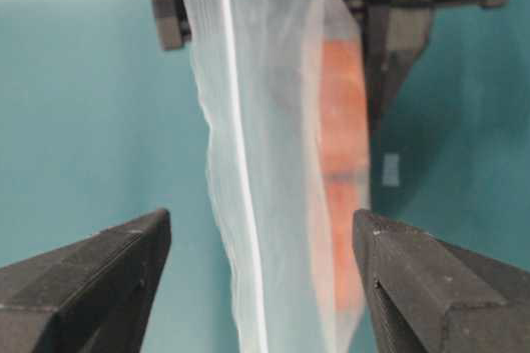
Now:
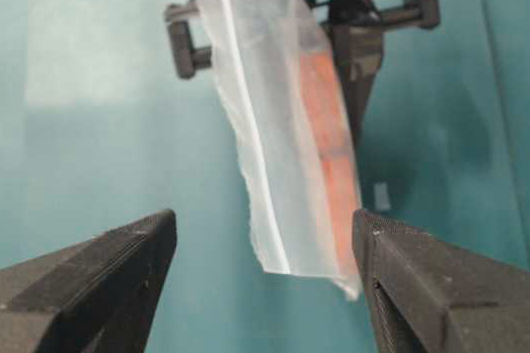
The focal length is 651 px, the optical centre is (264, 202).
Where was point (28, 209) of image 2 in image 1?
[21, 160]
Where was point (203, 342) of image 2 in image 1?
[203, 322]
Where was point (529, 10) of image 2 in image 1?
out of view
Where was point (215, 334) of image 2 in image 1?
[215, 316]
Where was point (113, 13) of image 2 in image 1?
out of view
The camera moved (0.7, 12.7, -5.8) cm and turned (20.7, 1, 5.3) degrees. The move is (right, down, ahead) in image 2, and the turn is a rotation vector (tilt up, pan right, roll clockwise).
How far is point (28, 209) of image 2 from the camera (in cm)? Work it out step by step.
Same point in image 1: (21, 160)
Lens distortion: small
Corrected for the turn = (21, 160) rotated by (-20.7, -1, -5.3) degrees = (4, 427)
Disparity in y = 427 − 209 = 218 px
Pixels from centre = 427 − 202 = 225 px
Depth = (focal length × move down − pixels from centre × move ahead) / disparity = (651 × 12.7 − 225 × (-5.8)) / 218 = (8267.7 − (-1305)) / 218 = 9572.7 / 218 = 43.9 cm
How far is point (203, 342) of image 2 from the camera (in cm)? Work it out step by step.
Same point in image 1: (203, 322)
Lens distortion: small
Corrected for the turn = (203, 322) rotated by (-20.7, -1, -5.3) degrees = (207, 603)
Disparity in y = 603 − 342 = 261 px
Pixels from centre = 603 − 202 = 401 px
Depth = (focal length × move down − pixels from centre × move ahead) / disparity = (651 × 12.7 − 401 × (-5.8)) / 261 = (8267.7 − (-2325.8)) / 261 = 10593.5 / 261 = 40.6 cm
